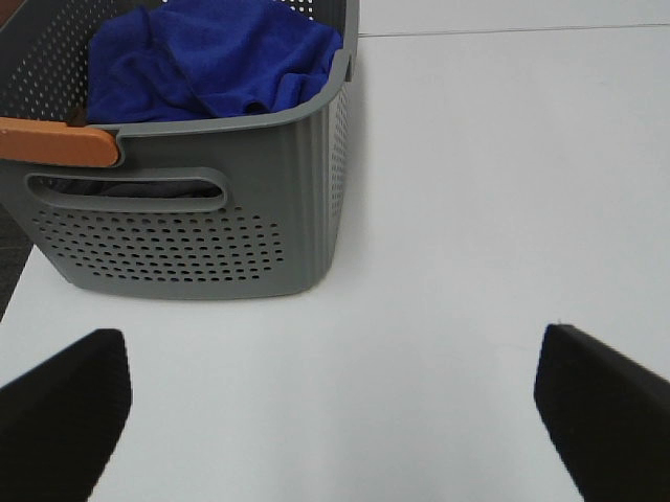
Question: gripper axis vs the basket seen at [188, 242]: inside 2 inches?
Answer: No.

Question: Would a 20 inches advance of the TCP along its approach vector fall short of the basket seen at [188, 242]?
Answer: No.

